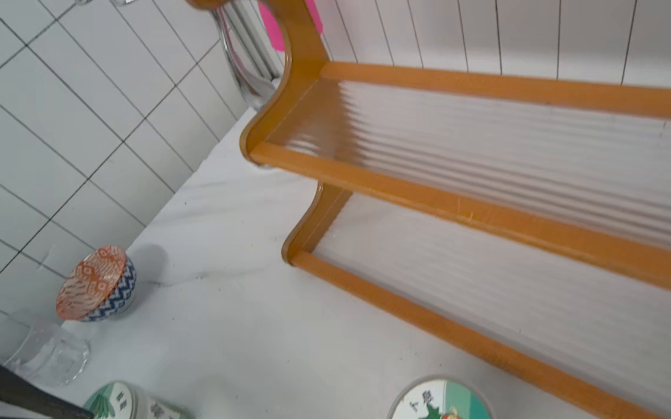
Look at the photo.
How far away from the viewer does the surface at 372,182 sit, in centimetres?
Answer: Around 33.9 cm.
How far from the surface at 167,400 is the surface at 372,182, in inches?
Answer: Around 14.6 in.
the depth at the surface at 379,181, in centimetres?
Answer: Around 33.7 cm.
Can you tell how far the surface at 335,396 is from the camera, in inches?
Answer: Around 15.8 in.
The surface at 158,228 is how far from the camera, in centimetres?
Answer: Around 72.5 cm.
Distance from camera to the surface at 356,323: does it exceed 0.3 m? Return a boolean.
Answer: True
